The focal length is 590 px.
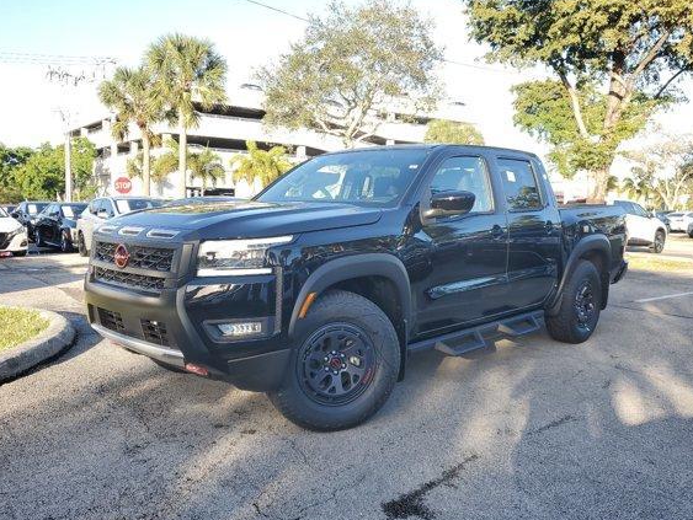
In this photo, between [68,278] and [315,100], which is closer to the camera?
[68,278]

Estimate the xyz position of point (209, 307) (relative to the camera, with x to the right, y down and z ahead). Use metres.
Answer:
(-0.75, 0.26, 3.23)

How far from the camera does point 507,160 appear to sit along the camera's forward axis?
5286 millimetres

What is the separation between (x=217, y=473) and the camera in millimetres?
3164

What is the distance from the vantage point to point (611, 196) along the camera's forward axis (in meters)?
58.9

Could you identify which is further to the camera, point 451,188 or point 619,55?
point 619,55

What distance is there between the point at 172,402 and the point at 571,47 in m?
14.3

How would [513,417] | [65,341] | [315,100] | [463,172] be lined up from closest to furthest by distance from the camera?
[513,417], [463,172], [65,341], [315,100]

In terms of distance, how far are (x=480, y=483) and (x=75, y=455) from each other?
2267 mm

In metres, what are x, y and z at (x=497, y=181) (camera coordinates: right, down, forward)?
(1.28, -0.66, 5.00)

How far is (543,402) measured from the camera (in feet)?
14.2

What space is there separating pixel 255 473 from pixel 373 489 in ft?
2.14

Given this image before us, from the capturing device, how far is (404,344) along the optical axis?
401 centimetres

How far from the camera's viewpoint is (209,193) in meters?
48.8

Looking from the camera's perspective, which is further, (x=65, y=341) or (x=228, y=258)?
(x=65, y=341)

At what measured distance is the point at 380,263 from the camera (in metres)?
3.78

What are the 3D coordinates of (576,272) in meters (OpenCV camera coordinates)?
(2.28, 0.12, 5.84)

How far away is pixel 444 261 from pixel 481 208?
764 millimetres

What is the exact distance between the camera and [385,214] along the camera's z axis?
3.94m

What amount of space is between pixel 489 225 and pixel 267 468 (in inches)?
102

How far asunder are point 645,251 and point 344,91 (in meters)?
15.3

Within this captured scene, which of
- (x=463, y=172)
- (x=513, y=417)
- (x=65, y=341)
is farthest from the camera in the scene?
(x=65, y=341)

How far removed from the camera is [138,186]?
53.7m
